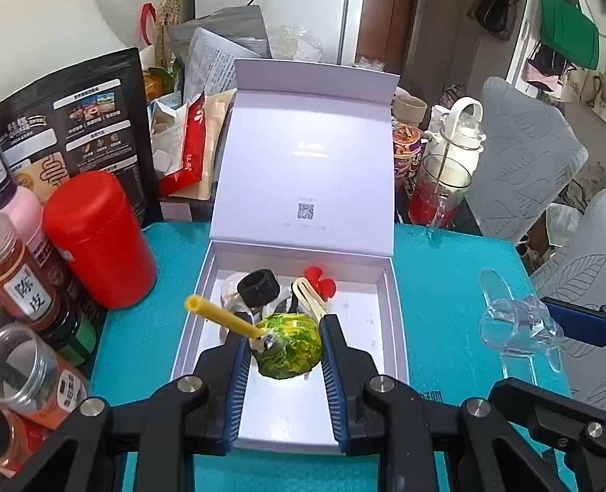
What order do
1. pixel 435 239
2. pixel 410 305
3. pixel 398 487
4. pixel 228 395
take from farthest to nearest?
pixel 435 239 > pixel 410 305 > pixel 228 395 > pixel 398 487

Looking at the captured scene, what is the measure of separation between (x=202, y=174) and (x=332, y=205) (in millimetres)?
180

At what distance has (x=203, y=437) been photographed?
64 millimetres

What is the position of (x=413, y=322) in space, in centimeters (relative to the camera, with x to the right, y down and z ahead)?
(14.2, 9.8, 39.0)

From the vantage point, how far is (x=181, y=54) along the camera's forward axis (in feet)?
1.687

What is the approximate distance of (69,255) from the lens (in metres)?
0.276

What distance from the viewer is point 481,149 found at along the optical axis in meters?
0.529

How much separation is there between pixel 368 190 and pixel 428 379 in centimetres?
24.3

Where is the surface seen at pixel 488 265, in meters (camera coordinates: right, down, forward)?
(0.294, 0.032, 0.454)

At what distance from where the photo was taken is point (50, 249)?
28.8 cm

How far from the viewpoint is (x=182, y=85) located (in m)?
0.555

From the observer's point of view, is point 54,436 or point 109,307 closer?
point 54,436

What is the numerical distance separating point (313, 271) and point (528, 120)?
29.30 inches

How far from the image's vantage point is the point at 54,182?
30.3cm

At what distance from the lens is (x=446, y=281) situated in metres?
0.432

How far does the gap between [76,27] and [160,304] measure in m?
0.485

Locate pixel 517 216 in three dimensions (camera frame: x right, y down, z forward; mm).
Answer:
(513, -66, 647)

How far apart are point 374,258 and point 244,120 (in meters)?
0.248

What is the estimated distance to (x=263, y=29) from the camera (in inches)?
18.98

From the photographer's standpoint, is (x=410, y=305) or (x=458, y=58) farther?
(x=458, y=58)

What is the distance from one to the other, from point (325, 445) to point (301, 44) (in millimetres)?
721

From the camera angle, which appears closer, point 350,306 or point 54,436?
point 54,436

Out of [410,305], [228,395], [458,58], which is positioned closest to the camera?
[228,395]
